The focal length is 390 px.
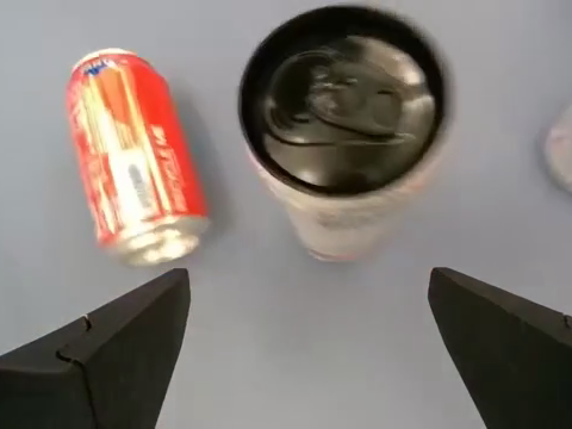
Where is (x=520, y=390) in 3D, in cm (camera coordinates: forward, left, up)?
(7.4, -4.5, -3.4)

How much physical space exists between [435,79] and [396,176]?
29 millimetres

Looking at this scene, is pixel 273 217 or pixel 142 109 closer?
pixel 142 109

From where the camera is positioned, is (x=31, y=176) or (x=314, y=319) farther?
(x=31, y=176)

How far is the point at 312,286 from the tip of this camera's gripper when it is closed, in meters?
0.129

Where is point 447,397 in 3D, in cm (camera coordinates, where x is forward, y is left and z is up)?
(21.6, -9.0, -10.2)

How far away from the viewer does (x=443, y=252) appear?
234 millimetres

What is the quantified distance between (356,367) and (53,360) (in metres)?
0.195

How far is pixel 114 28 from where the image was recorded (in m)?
0.291

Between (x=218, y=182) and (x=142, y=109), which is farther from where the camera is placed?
(x=218, y=182)

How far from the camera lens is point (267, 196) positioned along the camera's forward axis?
0.251 m

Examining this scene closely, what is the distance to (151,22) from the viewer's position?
0.289 metres

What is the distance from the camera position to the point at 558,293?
0.223 metres

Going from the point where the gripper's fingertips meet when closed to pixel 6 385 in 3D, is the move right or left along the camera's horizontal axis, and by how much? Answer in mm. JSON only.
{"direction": "left", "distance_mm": 39}

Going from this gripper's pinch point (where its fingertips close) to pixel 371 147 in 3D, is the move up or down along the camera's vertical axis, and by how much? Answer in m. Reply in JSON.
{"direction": "up", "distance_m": 0.039}

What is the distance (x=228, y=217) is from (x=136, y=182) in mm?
68

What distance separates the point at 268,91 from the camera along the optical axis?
113 mm

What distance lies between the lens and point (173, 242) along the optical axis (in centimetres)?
21.2

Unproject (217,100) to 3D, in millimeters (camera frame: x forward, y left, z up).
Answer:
(270, 48, 80)

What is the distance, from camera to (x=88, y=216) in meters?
0.259

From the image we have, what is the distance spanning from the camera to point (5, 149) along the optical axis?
0.277 metres

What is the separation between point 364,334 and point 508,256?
97mm

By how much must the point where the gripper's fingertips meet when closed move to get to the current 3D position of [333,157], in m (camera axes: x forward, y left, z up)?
(0.001, -0.007, 0.036)

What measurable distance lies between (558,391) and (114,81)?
22.5cm

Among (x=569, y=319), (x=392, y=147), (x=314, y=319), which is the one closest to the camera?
(x=569, y=319)

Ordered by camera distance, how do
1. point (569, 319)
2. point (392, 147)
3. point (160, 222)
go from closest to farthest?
point (569, 319), point (392, 147), point (160, 222)

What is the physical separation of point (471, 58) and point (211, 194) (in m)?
0.195
